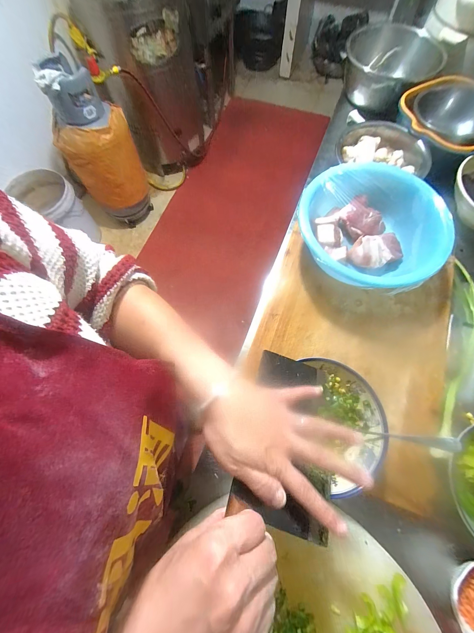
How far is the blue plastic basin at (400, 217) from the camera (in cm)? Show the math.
Edges: (298, 227), (454, 227)
Physical span ≈ 32.2 cm
Span in pixels = 454 − 298 = 156 px
Focal length ≈ 240 px
Depth = focal length × physical span ÷ span in pixels = 240 × 32.2 ÷ 156 = 49.5 cm
